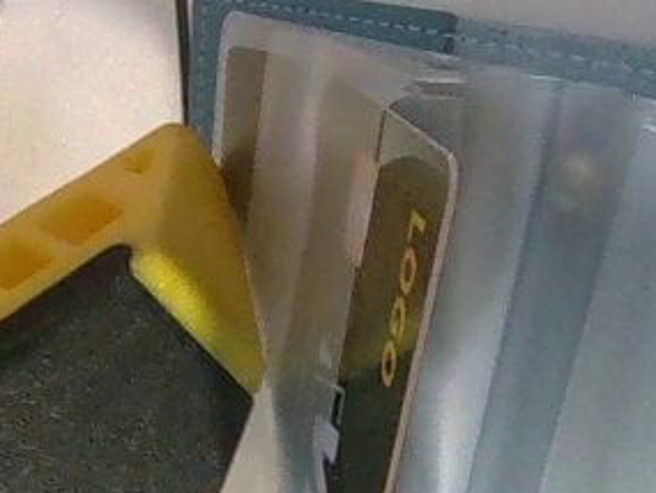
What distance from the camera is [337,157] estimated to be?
12.0 cm

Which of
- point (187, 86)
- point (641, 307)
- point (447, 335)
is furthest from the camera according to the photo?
point (187, 86)

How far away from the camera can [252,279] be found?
0.14 meters

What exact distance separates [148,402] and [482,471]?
0.150ft

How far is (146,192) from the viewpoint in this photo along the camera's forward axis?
125mm

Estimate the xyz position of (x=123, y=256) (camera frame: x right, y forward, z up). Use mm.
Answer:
(-26, 112, -1)

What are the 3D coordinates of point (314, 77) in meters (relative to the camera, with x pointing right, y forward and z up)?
(-0.002, 0.131, 0.024)

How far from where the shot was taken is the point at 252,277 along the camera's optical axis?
13.8cm

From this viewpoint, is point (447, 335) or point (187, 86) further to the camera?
point (187, 86)

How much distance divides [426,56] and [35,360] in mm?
63

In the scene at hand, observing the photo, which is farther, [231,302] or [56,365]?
[231,302]

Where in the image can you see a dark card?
(383, 344)

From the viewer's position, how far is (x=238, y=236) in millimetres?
140

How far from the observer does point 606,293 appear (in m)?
0.11

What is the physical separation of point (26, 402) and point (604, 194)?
0.229ft

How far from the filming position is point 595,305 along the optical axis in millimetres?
107

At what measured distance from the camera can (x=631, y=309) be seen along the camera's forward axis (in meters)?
0.10
